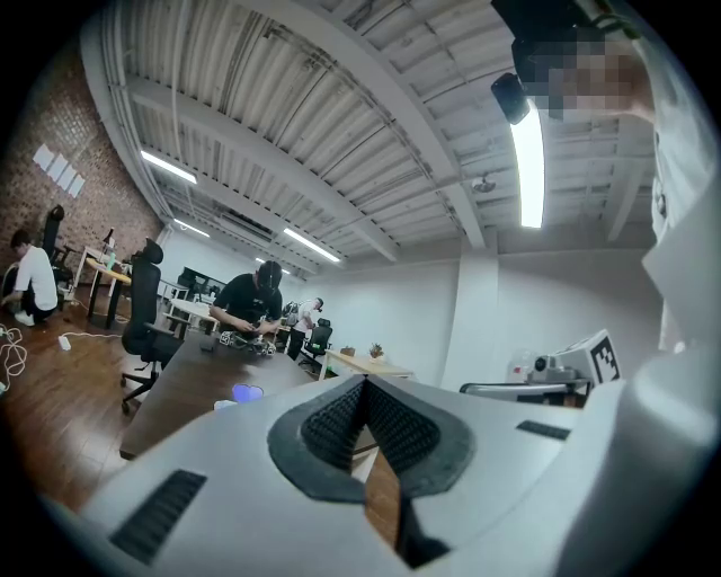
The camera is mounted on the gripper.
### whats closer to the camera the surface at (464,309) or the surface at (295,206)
surface at (464,309)

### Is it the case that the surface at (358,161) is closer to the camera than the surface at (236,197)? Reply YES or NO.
YES

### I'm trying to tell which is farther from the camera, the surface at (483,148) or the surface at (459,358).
surface at (459,358)

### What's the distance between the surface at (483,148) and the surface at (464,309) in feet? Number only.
6.2

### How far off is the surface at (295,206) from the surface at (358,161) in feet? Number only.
5.5

